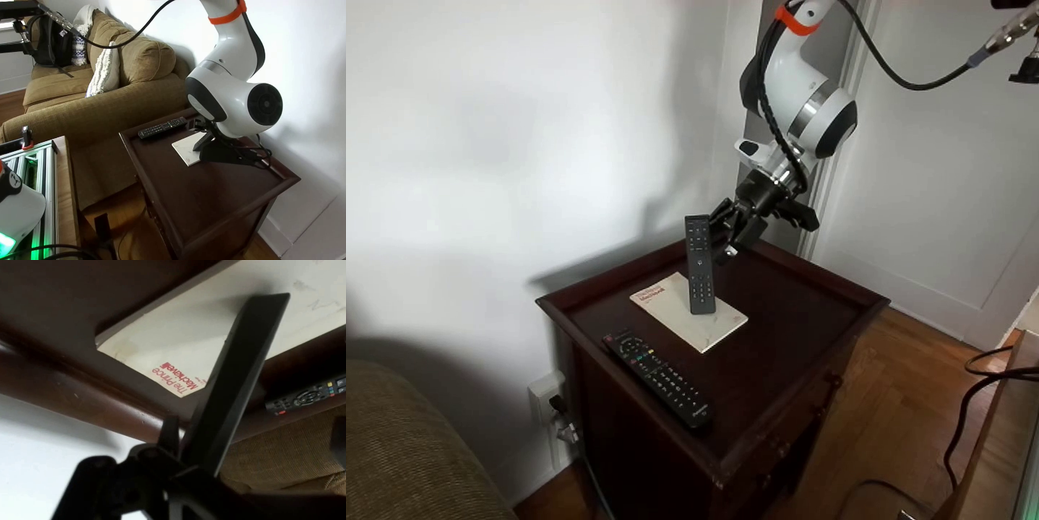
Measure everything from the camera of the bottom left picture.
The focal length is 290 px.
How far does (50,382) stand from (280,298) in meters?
0.20

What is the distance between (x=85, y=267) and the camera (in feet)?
0.60

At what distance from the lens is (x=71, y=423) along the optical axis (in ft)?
1.41

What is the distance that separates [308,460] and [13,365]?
1.703ft

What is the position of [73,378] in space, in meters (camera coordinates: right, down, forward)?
(-0.087, -0.010, 0.268)

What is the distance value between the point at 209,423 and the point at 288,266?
119 mm

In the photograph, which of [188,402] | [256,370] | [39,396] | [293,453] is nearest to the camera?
[256,370]

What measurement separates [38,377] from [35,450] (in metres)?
0.17

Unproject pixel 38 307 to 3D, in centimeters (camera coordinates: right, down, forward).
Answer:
(-9.1, -5.6, 20.7)

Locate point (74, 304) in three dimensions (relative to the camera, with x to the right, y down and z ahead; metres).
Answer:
(-0.067, -0.059, 0.207)

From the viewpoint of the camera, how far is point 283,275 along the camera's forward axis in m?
0.20

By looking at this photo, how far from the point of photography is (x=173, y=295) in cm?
20.3

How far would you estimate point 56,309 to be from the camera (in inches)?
8.26

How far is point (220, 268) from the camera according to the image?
187mm

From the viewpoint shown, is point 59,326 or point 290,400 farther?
point 290,400

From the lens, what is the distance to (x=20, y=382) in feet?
0.79

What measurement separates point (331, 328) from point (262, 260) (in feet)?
0.37

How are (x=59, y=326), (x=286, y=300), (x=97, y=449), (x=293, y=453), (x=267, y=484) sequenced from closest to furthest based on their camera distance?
(x=286, y=300) → (x=59, y=326) → (x=97, y=449) → (x=293, y=453) → (x=267, y=484)

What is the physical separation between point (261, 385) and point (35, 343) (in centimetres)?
23.2

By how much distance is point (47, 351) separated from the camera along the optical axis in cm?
24.8

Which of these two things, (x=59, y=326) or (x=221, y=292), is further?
(x=59, y=326)

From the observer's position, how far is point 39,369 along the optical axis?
24.8 centimetres

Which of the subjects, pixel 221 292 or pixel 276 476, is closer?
pixel 221 292
